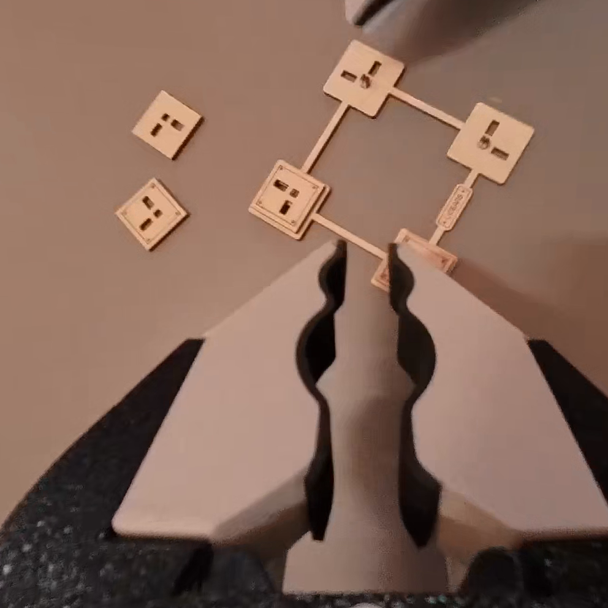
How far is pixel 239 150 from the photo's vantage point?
21.4 centimetres

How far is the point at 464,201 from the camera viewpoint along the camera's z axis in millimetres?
186

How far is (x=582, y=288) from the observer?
173mm

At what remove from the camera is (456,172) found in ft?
0.622

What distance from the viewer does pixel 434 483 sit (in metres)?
0.068

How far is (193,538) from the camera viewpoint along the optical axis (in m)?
0.066

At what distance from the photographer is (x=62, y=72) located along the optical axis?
0.238 metres

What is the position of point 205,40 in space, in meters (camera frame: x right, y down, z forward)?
(-0.040, -0.116, 0.223)

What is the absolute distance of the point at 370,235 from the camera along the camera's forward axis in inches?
7.72

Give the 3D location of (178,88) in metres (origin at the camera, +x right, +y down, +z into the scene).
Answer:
(-0.051, -0.094, 0.224)

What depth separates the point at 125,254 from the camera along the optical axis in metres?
0.221
